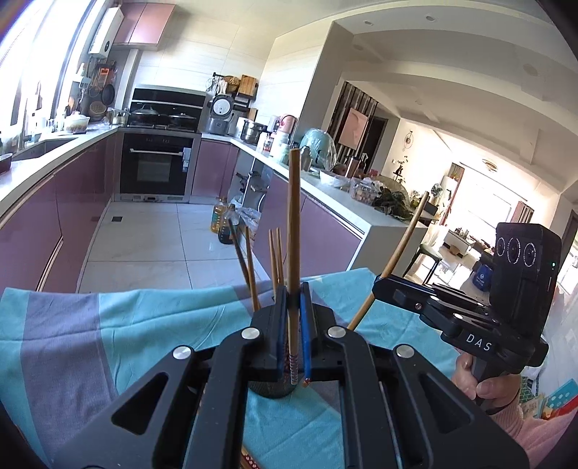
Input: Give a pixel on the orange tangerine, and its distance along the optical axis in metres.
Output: not found
Input: Could you estimate how far the point at (401, 140) is from the camera, in metres? Digits only.
Output: 4.11
Input: Estimate the camera's range to the point at (431, 71). Report lengths in metres. Digits only.
Output: 1.50
Input: Okay, the blue cloth seen at (145, 332) versus the point at (411, 78): which one's closer to the camera?
Output: blue cloth seen at (145, 332)
